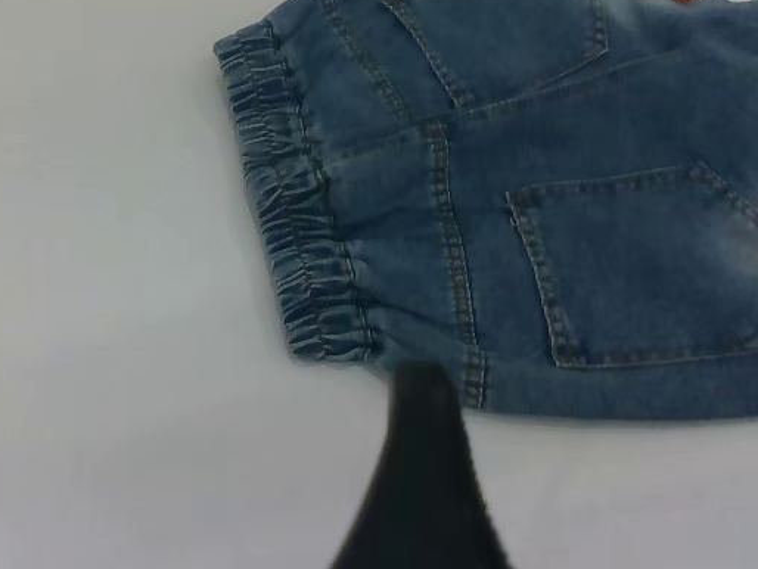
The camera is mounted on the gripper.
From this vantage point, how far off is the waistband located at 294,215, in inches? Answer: 20.4 inches
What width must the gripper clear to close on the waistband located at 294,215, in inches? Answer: 1.8 inches
